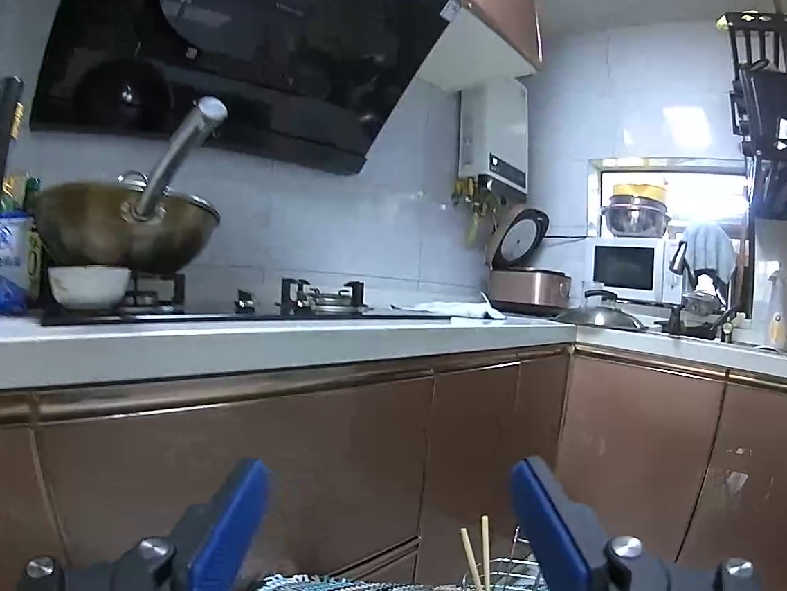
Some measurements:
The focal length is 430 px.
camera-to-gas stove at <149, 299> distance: 608 millimetres
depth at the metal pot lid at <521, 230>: 1592 millimetres
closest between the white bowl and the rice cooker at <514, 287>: The white bowl
